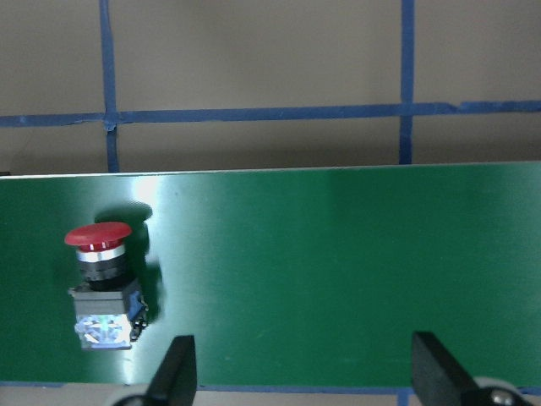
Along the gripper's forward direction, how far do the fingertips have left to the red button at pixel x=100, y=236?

8.7 centimetres.

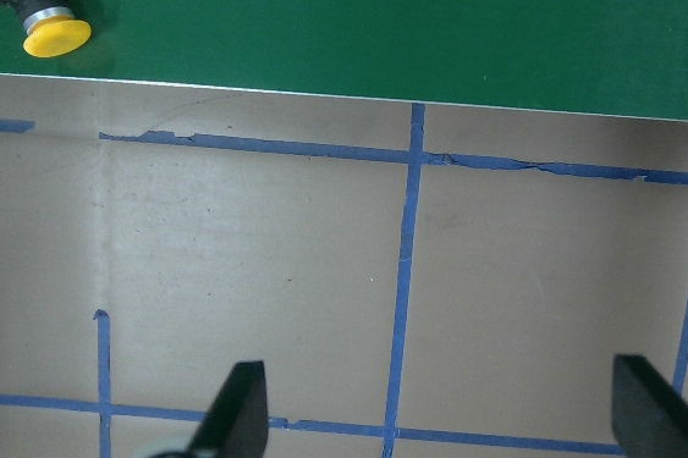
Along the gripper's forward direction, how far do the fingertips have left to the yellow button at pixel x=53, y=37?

19.2 centimetres.

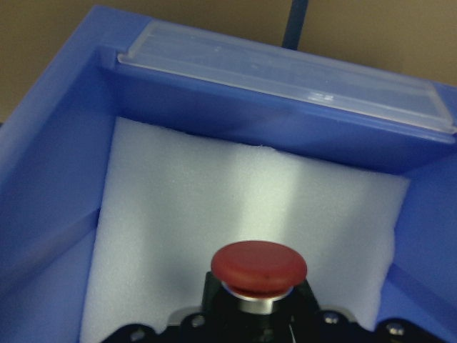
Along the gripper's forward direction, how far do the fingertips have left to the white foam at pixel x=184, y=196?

3.3 centimetres.

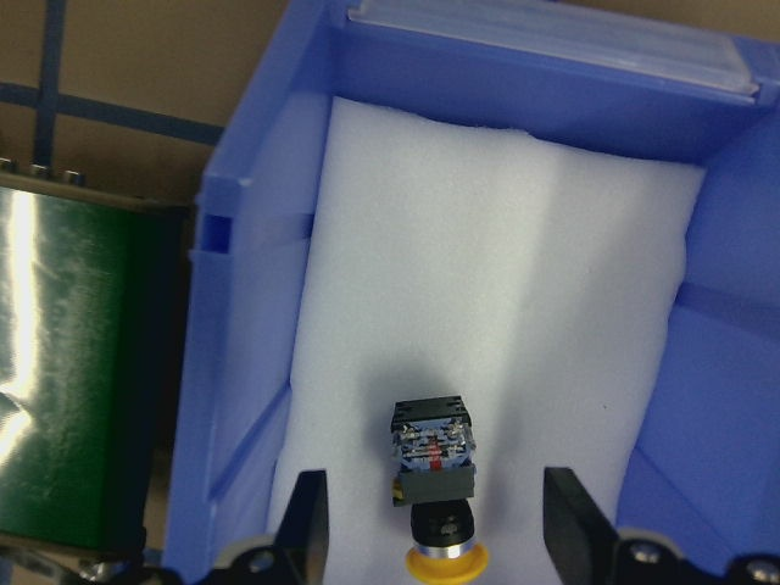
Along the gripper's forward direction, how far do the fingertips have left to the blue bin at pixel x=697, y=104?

7.6 centimetres.

